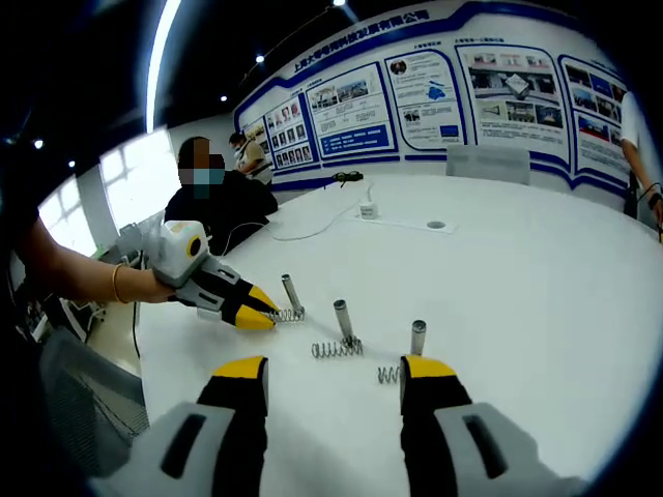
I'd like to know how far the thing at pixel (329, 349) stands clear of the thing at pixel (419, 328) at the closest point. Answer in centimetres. 5.5
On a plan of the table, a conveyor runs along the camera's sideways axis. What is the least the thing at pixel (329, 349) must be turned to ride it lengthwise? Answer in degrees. 6
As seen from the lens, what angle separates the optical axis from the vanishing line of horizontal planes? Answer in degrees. 26
